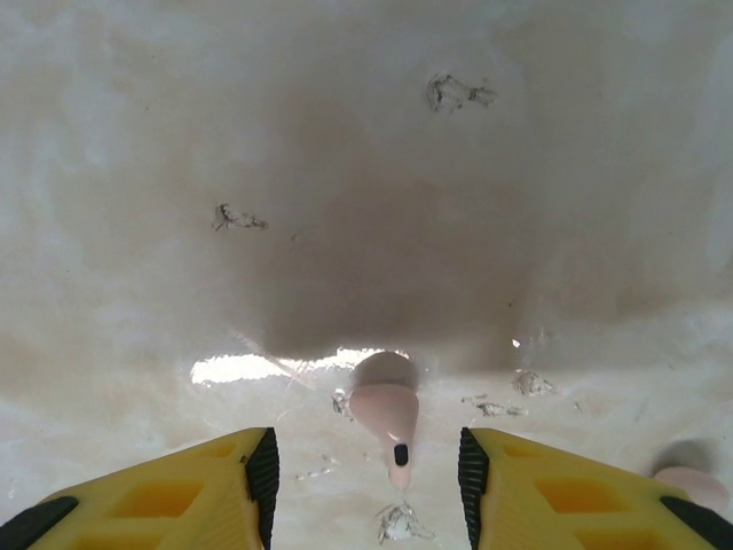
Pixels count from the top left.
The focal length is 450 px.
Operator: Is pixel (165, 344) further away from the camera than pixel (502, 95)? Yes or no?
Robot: yes
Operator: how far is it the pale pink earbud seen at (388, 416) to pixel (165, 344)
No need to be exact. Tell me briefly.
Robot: It's about 6 cm.
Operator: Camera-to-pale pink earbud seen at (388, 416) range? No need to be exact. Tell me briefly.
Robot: It's about 11 cm away.
